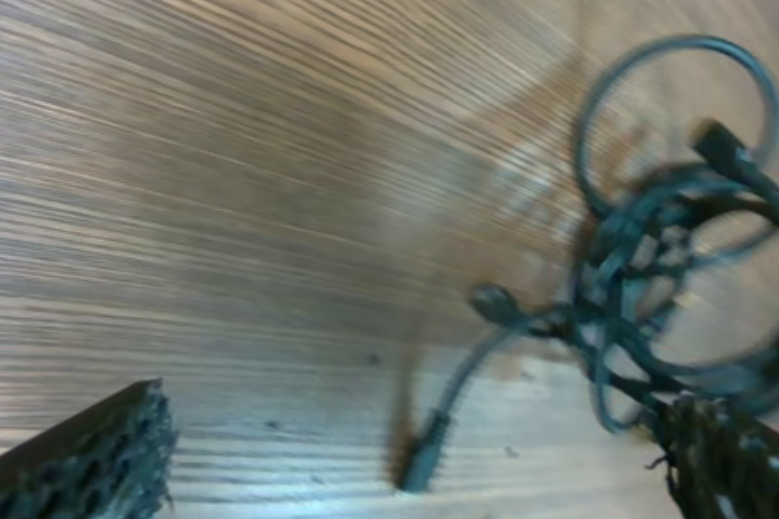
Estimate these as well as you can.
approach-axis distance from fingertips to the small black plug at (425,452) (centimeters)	11
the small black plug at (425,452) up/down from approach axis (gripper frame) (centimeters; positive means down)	13
